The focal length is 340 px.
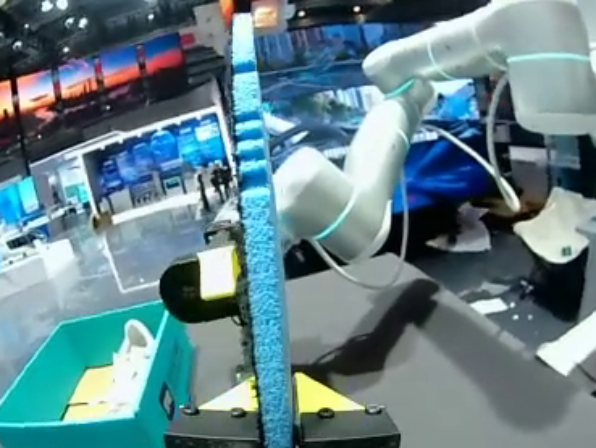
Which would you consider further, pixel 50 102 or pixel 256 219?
pixel 50 102

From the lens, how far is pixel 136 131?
6287 millimetres

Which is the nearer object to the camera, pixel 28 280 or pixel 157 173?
pixel 28 280

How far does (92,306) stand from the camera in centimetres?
316.2

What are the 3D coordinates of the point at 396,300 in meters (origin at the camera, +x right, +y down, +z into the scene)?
(0.231, 0.175, 0.762)

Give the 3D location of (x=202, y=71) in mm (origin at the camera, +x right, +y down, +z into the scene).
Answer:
(-1974, -3211, 6485)

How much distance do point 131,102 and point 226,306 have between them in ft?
23.661

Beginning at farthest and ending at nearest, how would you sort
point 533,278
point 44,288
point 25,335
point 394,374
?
point 44,288 → point 25,335 → point 533,278 → point 394,374

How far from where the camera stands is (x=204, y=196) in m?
6.636

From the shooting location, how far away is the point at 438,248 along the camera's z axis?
276.9 centimetres

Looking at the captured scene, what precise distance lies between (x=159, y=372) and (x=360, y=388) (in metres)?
0.324

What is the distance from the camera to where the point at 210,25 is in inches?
247.77

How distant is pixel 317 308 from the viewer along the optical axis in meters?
0.803

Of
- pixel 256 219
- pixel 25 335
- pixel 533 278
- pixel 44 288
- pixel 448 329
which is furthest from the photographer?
pixel 44 288

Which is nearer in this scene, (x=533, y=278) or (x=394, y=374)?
(x=394, y=374)

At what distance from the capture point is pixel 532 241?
1724mm

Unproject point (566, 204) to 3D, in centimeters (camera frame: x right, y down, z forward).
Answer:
(167.6, -15.8, 165.5)

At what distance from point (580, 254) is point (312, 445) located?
6.539 ft

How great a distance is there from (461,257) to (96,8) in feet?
23.680

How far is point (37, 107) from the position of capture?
17.699ft

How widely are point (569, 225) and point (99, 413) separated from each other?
235.6 cm

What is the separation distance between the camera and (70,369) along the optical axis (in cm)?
59.0

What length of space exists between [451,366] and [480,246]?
7.950 feet
